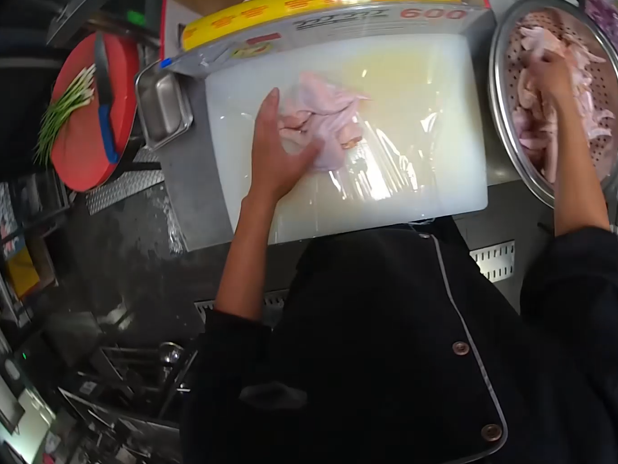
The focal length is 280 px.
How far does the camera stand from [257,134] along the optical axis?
39.6 cm

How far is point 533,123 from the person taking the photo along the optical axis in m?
0.356

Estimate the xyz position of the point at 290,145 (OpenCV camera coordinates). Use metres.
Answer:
(-0.036, -0.149, 0.468)

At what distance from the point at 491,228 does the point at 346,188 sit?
1.202 m

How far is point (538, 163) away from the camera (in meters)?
0.371

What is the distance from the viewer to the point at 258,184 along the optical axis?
0.404 meters

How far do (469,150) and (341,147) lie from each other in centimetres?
23.3

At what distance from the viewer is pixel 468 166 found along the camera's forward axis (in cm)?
43.1

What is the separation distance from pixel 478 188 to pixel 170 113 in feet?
2.102

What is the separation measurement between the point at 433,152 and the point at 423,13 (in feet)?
0.793

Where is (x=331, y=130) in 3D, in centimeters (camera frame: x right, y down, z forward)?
(3.1, -15.8, 41.1)

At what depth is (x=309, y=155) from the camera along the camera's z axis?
39.4cm

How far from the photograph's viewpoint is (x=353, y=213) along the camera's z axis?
0.500m

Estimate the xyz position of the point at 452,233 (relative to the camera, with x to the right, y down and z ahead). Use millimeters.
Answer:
(311, 5, 550)

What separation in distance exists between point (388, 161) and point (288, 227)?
220 mm

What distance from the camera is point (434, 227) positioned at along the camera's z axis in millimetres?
522

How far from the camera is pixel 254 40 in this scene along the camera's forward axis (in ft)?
1.141

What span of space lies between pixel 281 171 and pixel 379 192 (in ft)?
0.604
